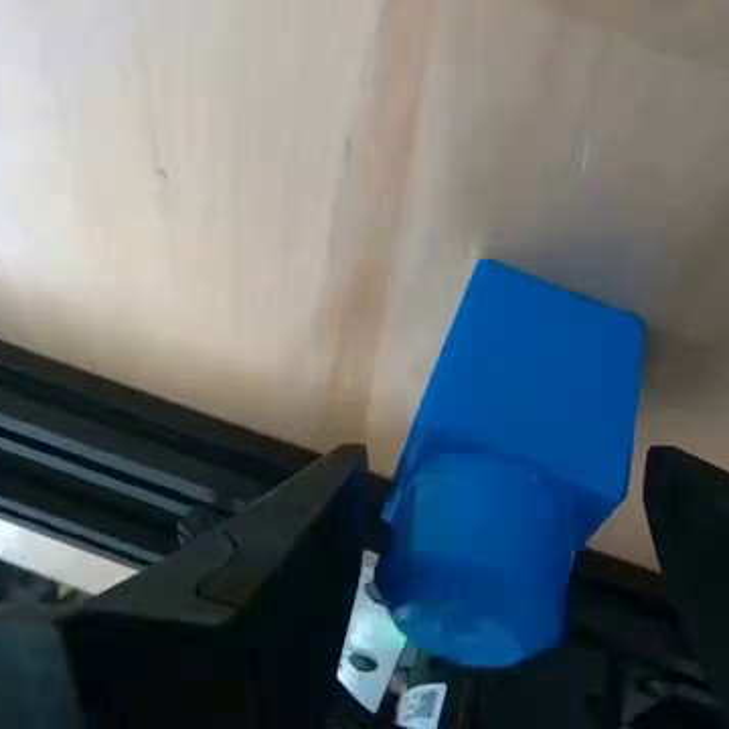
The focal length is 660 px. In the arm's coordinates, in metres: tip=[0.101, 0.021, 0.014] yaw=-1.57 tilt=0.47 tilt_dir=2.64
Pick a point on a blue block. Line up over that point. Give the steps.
Blue block: at (525, 466)
Spot straight below the gripper: (530, 373)
Offset right in the image ≈ 0.003 m
Offset up in the image ≈ 0.020 m, after correcting for the viewing angle (in raw pixels, the point is below the landing spot)
Image right, in the arm's axes = (cos(yaw), sin(yaw)) = (cos(-1.57), sin(-1.57)) = (0.001, -1.000)
Image up, in the arm's axes = (-sin(yaw), cos(yaw)) = (1.000, 0.001)
Move = offset right × image right + offset up × image up = 0.003 × (0.001, -1.000) + 0.020 × (1.000, 0.001) = (0.020, -0.003) m
Target = tip + move = (0.101, 0.021) + (0.020, -0.003) = (0.121, 0.018) m
Length of the move = √(0.020² + (-0.003)²) = 0.02022 m
Already lined up (within 0.02 m)? 0.02022 ≥ 0.02, so no
